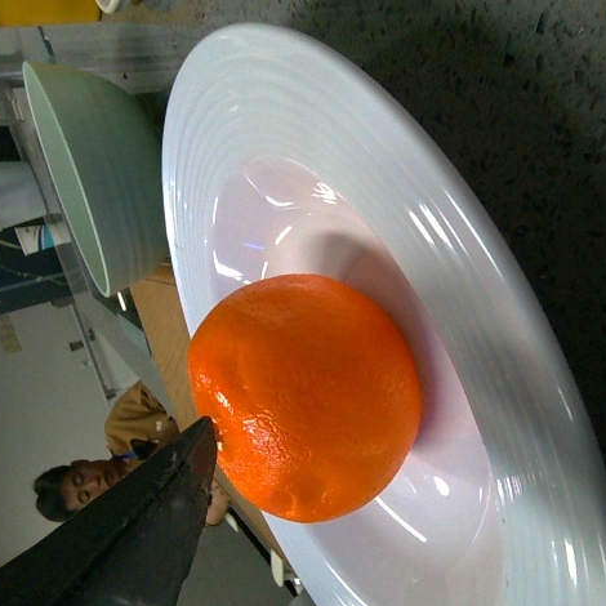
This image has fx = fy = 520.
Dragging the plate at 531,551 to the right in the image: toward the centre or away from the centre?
away from the centre
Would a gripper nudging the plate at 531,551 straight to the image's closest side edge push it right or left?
right
